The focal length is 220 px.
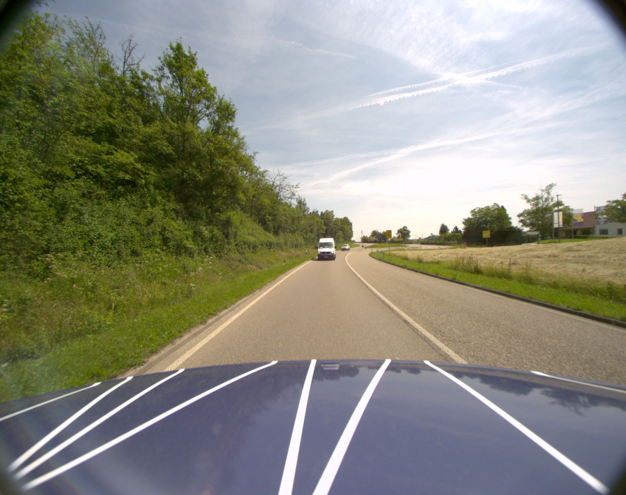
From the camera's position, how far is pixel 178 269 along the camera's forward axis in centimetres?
904

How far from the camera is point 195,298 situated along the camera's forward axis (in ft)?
25.5

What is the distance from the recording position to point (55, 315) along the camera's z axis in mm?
4094

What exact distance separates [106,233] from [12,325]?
4.18m

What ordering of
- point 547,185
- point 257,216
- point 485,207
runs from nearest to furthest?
1. point 257,216
2. point 547,185
3. point 485,207

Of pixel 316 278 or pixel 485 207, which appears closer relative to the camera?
pixel 316 278

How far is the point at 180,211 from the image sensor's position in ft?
35.7

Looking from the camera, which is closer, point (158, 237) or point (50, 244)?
point (50, 244)

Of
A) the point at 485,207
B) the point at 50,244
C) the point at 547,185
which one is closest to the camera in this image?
the point at 50,244

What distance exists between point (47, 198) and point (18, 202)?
1458 mm

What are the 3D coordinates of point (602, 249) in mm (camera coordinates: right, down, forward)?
(14738, -38, 11234)

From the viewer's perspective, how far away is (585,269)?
8735 millimetres

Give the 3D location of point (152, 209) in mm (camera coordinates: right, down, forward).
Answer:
(-7050, -1758, 9578)

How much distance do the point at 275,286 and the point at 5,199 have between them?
24.5 ft

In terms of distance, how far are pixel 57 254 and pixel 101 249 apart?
114cm

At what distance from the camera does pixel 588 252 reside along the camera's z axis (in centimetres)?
1131

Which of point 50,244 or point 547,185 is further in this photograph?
point 547,185

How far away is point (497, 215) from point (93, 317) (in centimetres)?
7662

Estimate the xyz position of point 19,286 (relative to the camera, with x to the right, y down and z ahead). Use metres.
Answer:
(-6.25, 0.78, 4.66)

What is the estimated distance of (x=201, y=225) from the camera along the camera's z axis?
1189 cm

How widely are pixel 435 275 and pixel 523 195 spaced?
67260mm

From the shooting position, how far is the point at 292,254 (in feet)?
84.1

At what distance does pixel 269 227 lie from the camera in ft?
93.7
